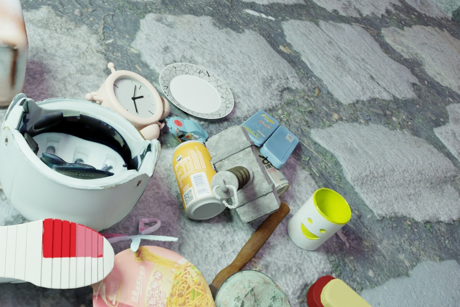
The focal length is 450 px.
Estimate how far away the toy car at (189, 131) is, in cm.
94.7
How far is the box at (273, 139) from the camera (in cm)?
101.5
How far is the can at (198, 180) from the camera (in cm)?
85.6
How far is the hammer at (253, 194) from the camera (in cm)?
74.6
